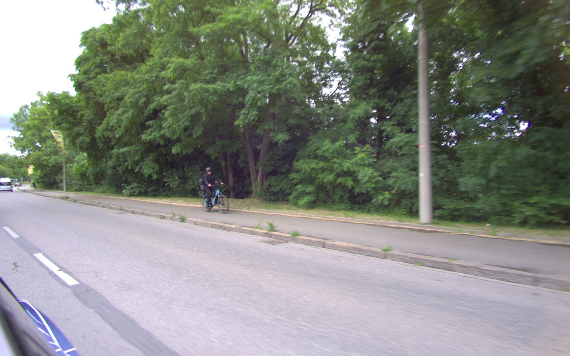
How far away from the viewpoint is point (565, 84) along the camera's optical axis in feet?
30.3

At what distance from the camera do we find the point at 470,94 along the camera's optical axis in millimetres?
5944

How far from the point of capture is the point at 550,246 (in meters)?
5.41

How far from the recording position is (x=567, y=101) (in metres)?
9.88

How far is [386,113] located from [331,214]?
5480 mm

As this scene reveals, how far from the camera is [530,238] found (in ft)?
19.8

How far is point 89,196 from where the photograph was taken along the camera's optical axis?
95.6 ft

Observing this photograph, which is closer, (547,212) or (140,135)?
(547,212)

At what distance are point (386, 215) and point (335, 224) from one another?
7.03ft

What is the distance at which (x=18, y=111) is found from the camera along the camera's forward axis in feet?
171

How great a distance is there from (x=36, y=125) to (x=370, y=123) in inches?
2043

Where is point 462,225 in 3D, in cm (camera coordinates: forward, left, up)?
(773, -476, -122)

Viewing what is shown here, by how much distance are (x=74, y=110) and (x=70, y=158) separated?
15.1 m

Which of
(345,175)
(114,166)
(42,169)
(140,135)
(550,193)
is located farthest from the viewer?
(42,169)

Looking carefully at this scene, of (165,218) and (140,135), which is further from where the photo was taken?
(140,135)

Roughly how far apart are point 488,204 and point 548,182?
1391 millimetres

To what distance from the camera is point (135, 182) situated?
78.4ft

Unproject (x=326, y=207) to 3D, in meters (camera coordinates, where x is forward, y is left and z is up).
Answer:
(11.42, -1.78, -1.13)

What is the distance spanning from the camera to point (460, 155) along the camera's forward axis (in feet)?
24.9

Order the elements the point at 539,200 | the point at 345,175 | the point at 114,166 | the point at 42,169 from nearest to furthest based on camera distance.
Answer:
the point at 539,200 < the point at 345,175 < the point at 114,166 < the point at 42,169

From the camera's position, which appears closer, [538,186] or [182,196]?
[538,186]

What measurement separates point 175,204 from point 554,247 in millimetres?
15351

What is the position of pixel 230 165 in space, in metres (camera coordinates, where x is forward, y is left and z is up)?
(17.55, 2.99, 0.66)
